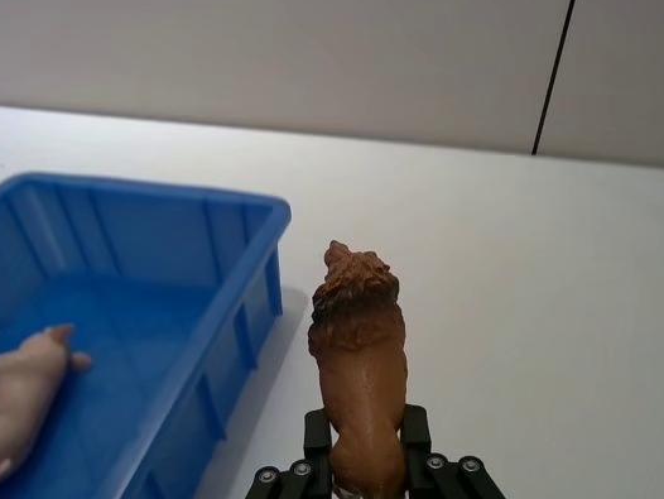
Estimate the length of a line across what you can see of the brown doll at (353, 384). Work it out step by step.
True span ≈ 2.9 cm
Edge pixels: (320, 384), (407, 384)
Apparent span = 407 - 320 = 87 px
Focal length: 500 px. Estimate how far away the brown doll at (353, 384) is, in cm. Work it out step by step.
Distance from the camera = focal length × true span / apparent span = 500 × 2.9 / 87 = 16.7 cm
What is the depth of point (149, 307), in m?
0.315
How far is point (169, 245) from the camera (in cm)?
31.2
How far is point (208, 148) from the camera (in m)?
0.497
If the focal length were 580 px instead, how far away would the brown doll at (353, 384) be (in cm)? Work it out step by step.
Distance from the camera = focal length × true span / apparent span = 580 × 2.9 / 87 = 19.3 cm
